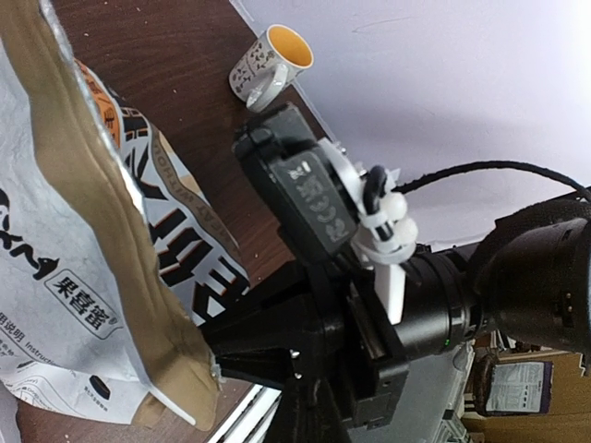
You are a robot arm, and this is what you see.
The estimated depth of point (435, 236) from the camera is 67 centimetres.
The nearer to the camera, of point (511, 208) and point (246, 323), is point (246, 323).
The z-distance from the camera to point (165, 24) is 41 centimetres.
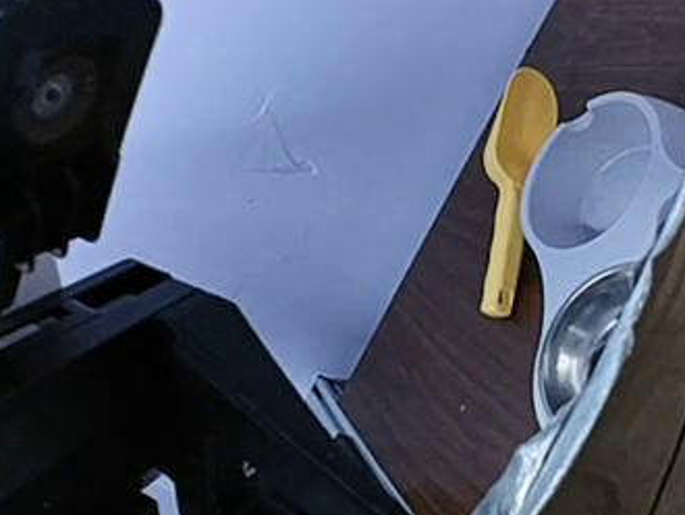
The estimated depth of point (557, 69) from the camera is 67 centimetres.
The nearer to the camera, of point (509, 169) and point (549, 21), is point (509, 169).
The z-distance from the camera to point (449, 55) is 76 centimetres.
